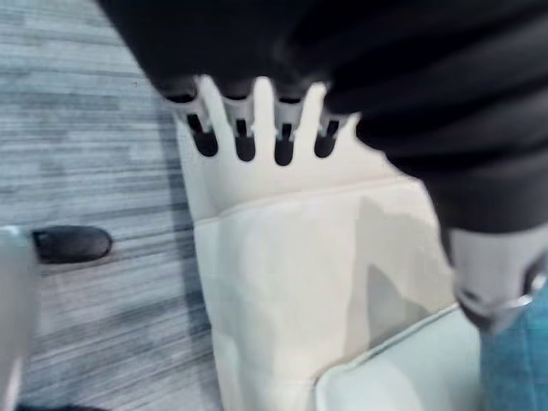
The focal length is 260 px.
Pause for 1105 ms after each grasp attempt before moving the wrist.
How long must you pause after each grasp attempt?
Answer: I must pause for 1105 ms after each grasp attempt.
Which is the more faraway one, the surface at (124, 215) or the spot near (518, 369)?
Answer: Between the surface at (124, 215) and the spot near (518, 369), the one lying at greater depth is the surface at (124, 215).
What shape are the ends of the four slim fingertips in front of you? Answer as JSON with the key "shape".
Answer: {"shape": "rounded"}
Which has more distance from the camera: the surface at (414, 314) or the surface at (458, 223)?
Answer: Between the surface at (458, 223) and the surface at (414, 314), the object deeper in the scene is the surface at (414, 314).
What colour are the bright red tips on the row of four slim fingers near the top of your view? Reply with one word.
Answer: Black
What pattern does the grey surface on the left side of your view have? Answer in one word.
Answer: Streaked
